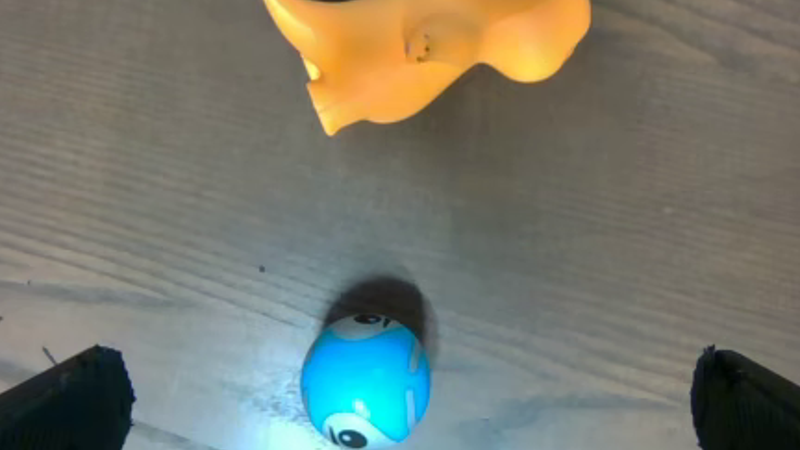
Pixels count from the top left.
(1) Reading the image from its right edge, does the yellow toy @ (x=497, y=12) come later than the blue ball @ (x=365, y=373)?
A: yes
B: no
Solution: B: no
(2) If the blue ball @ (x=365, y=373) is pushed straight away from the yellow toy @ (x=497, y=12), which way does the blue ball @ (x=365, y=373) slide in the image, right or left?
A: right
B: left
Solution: B: left
